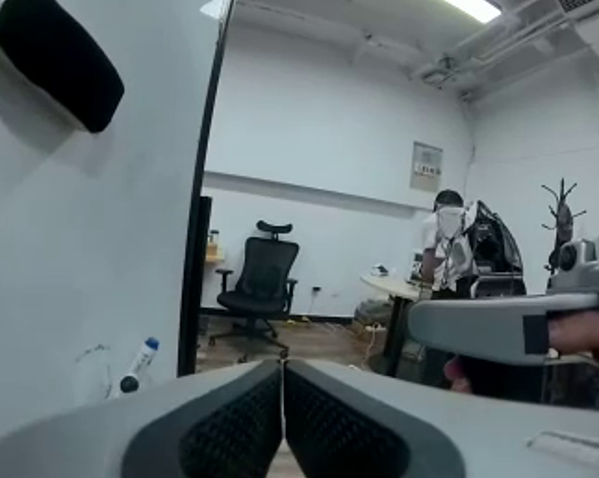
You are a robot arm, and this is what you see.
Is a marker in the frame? Yes.
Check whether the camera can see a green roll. No.
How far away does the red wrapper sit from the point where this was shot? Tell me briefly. I don't see a red wrapper.
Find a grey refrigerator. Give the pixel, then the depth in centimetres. I can't find the grey refrigerator in this picture.
